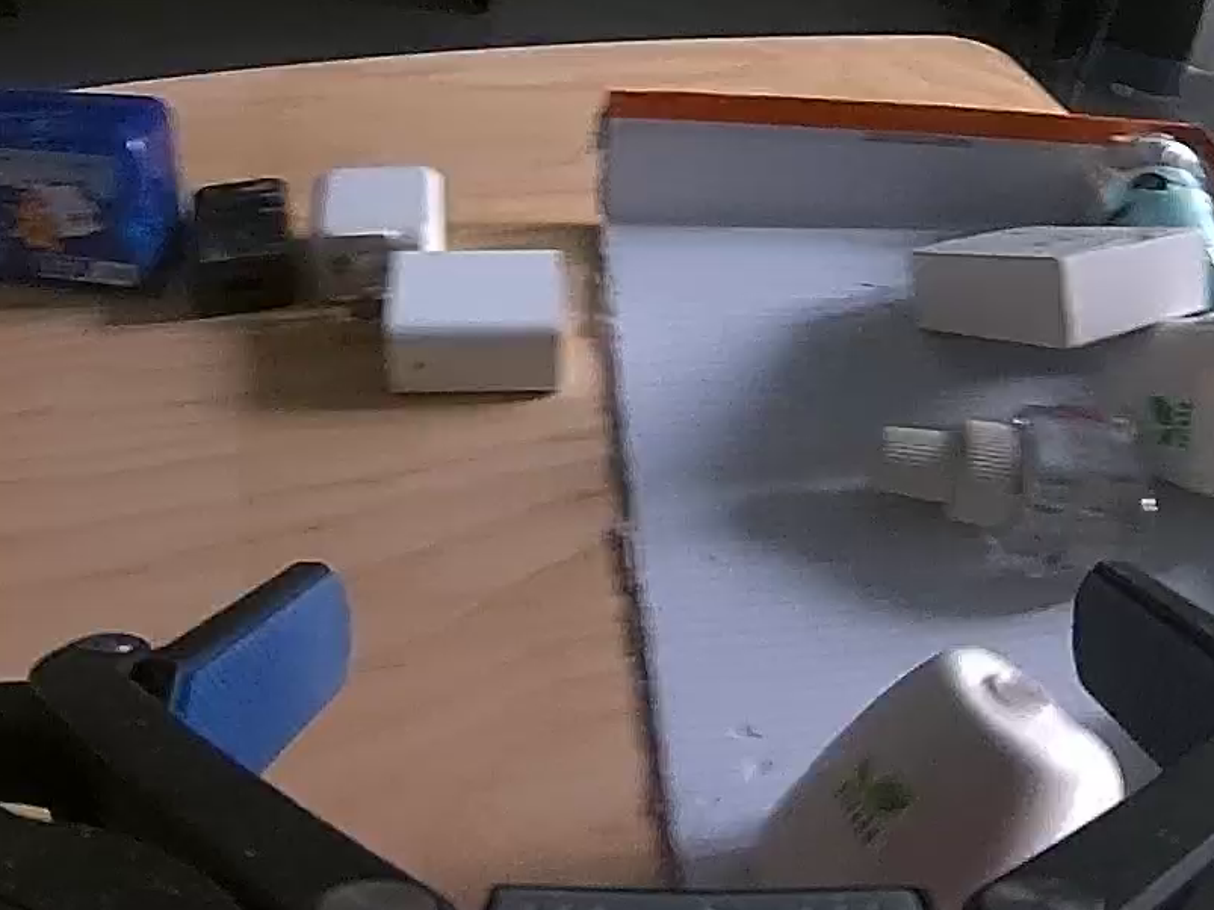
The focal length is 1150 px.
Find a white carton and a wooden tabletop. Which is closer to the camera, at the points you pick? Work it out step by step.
White carton: pixel (1062, 283), depth ≈ 26.3 cm
Wooden tabletop: pixel (41, 495), depth ≈ 23.9 cm
Depths: 23.9 < 26.3
Closer to the camera: wooden tabletop
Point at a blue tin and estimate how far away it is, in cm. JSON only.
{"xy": [52, 188], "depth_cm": 27.6}
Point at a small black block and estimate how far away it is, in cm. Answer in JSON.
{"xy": [245, 241], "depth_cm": 29.5}
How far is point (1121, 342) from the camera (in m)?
0.282
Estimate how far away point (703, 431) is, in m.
0.286
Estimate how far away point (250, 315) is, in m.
0.294
